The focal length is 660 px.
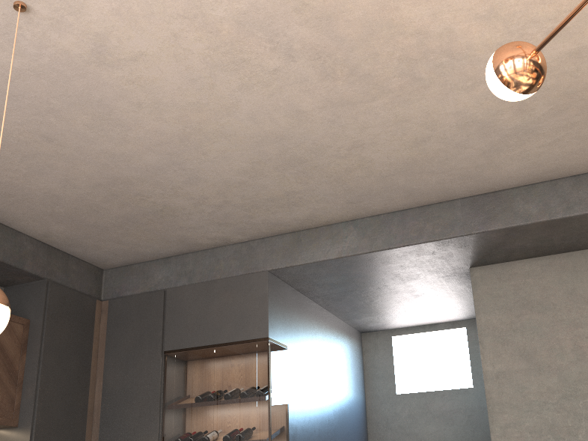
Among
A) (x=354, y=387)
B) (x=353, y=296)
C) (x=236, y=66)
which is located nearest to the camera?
(x=236, y=66)

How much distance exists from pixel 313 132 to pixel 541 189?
1.80 metres

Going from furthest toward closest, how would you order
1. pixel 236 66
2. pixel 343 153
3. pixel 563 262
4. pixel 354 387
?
pixel 354 387 > pixel 563 262 > pixel 343 153 > pixel 236 66

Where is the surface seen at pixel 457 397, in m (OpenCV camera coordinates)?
(1.69, 1.83, 6.77)

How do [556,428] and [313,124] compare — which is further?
[556,428]

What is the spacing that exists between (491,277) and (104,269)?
11.4ft

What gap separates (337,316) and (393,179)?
2476 mm

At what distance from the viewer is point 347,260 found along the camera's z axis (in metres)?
5.25

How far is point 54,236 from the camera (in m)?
5.41

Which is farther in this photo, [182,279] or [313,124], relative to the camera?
[182,279]

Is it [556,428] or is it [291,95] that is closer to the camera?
[291,95]

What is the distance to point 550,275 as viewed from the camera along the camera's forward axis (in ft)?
17.1

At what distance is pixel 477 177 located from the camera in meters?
4.67

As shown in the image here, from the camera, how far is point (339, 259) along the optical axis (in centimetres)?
523

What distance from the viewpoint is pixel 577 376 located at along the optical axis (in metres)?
4.86

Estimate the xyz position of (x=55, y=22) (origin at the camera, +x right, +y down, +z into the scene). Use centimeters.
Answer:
(-111, -91, 312)

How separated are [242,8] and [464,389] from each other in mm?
4999

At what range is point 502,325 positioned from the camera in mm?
5225

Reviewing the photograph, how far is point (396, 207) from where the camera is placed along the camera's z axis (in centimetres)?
508

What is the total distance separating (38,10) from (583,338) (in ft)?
13.9

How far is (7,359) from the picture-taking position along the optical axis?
5086mm

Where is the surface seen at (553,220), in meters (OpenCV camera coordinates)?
(1.81, 0.00, 4.64)

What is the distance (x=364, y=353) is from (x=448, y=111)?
4.06m
